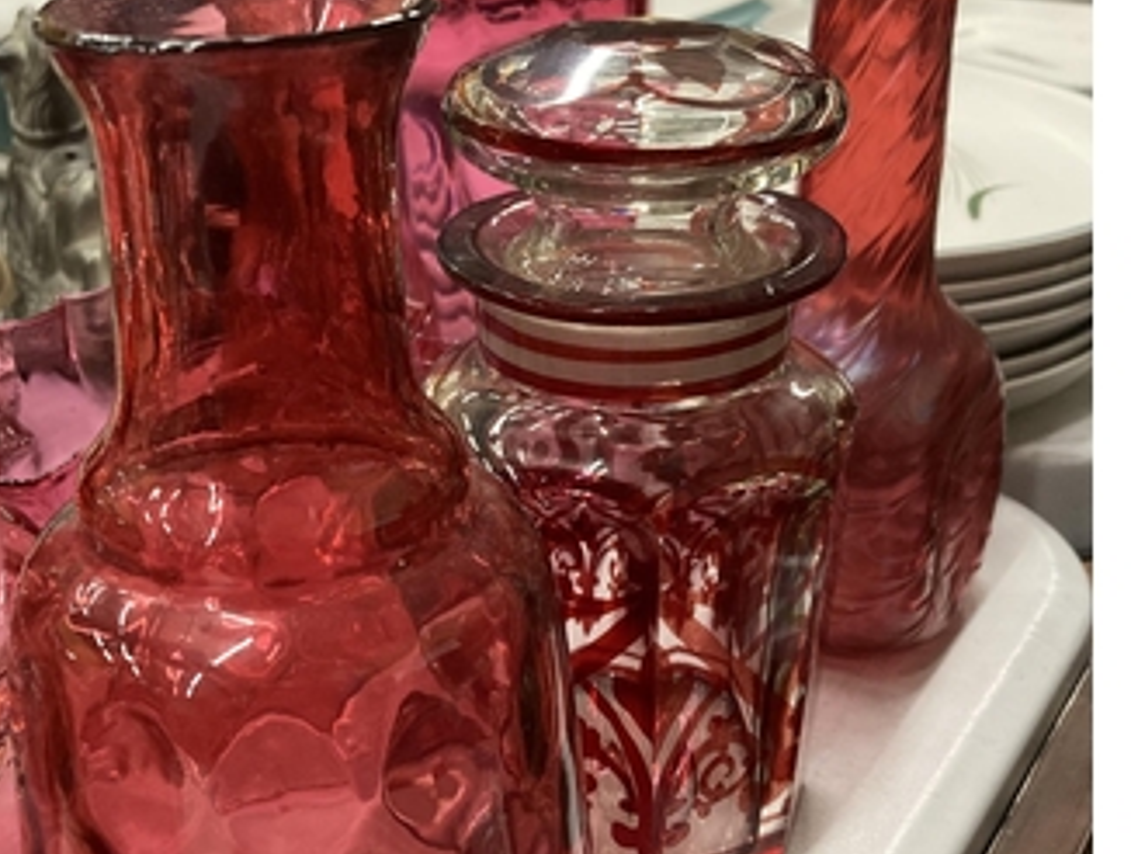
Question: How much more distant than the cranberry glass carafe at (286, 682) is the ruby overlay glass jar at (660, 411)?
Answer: Roughly 0.068 m.

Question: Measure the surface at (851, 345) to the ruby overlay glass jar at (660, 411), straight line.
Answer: Roughly 0.101 m.

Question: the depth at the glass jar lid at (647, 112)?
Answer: Roughly 0.437 m.

